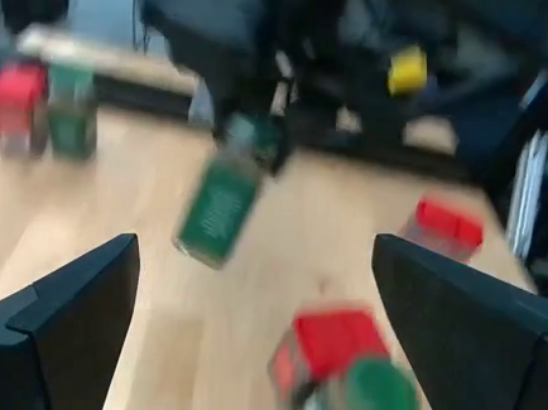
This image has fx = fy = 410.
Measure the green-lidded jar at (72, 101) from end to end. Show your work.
Real size ≈ 10.4 cm
Edges: (71, 158), (74, 67)
Apparent size = √((74 - 71)² + (158 - 67)²) = 91 px
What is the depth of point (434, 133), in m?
0.696
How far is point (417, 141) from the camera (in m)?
0.641
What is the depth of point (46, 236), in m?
0.399
